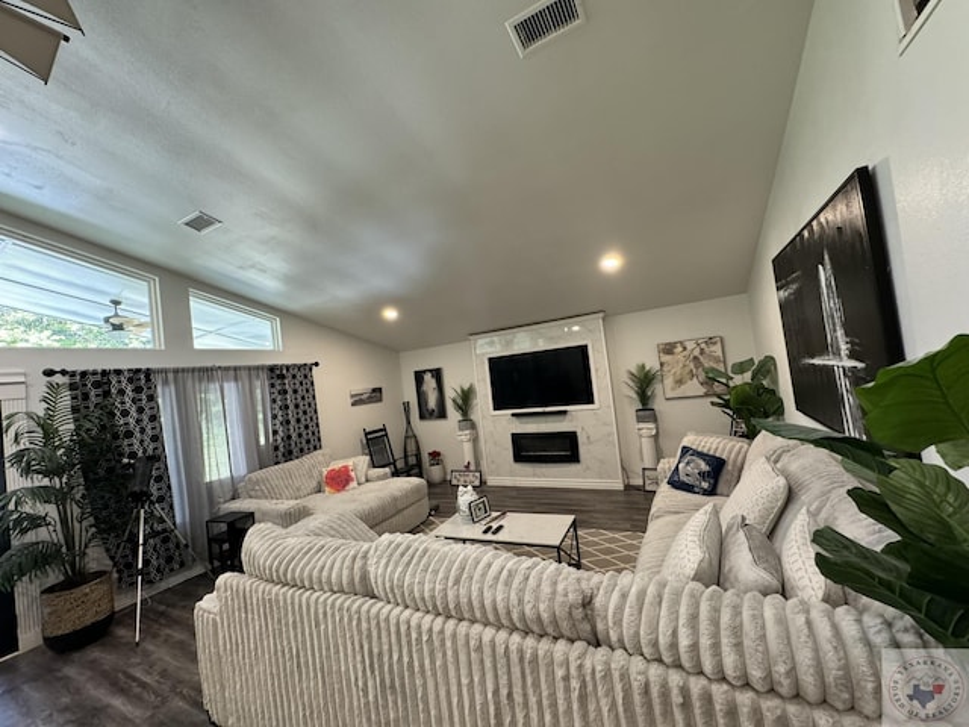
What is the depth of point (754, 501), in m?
1.702
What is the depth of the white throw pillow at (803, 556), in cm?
114.9
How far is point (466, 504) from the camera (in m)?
3.056
